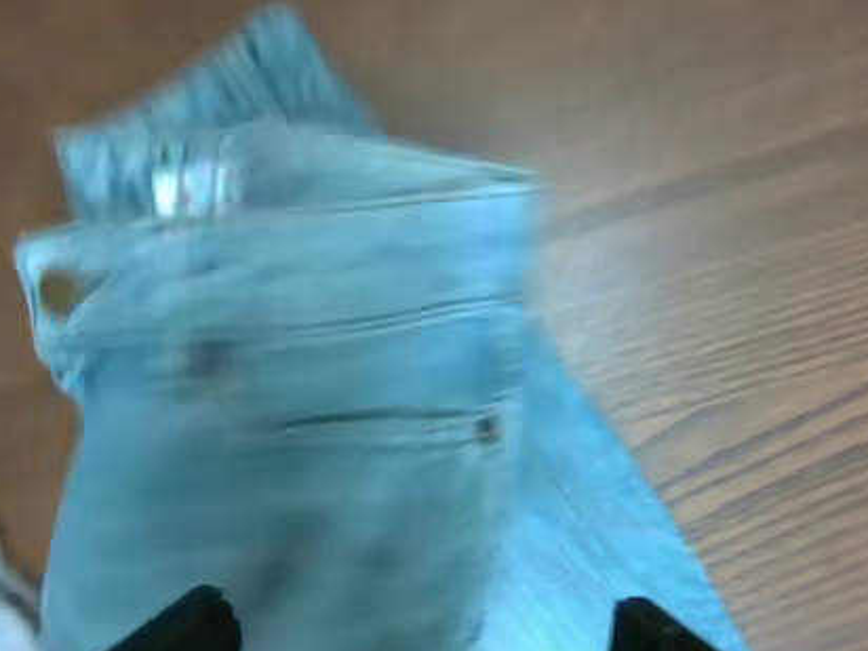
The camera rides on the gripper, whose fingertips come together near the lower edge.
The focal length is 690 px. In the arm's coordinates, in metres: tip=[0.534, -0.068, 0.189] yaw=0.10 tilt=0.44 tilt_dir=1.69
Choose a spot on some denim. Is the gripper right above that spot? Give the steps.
Denim: pixel (352, 462)
Spot straight below the gripper: (425, 458)
Offset right in the picture ≈ -0.028 m
Offset up in the picture ≈ -0.001 m
Picture right, in the arm's axes = (cos(yaw), sin(yaw)) = (cos(0.10), sin(0.10)) = (0.995, 0.100)
Picture up, in the arm's axes = (-sin(yaw), cos(yaw)) = (-0.100, 0.995)
Move = offset right · picture right + offset up · picture up = -0.028 · (0.995, 0.100) + (-0.001) · (-0.100, 0.995) = (-0.028, -0.004) m
New position = tip + move = (0.534, -0.068) + (-0.028, -0.004) = (0.506, -0.072) m
Length of the move = √((-0.028)² + (-0.004)²) = 0.028 m
Lined up (within 0.02 m)? 0.028 ≥ 0.02, so no
